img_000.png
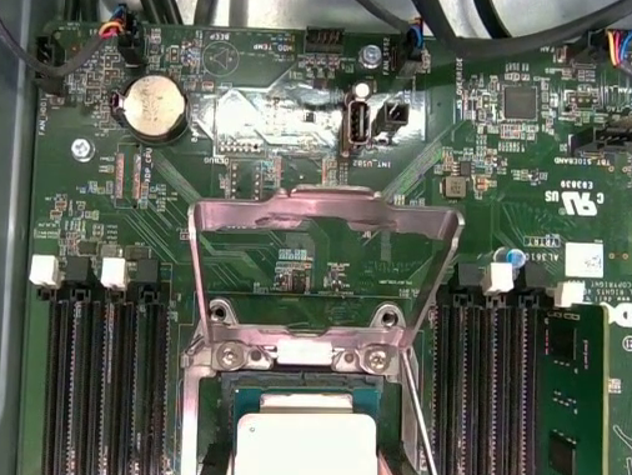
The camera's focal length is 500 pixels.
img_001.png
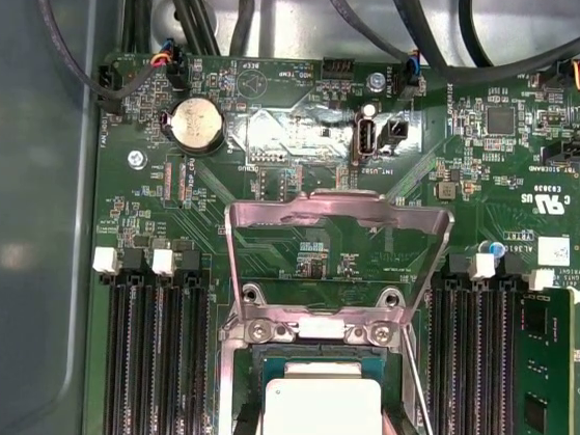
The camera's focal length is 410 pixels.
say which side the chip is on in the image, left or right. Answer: right
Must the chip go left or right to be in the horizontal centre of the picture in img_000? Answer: left
